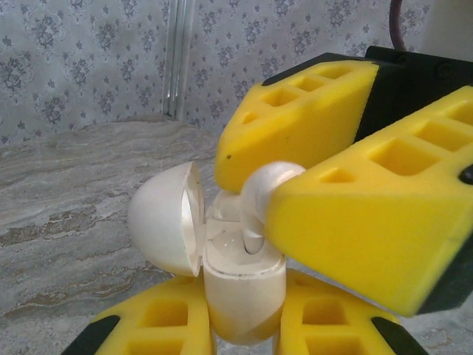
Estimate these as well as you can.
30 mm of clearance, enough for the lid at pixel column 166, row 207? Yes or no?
yes
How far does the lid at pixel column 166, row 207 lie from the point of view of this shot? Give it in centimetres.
5.9
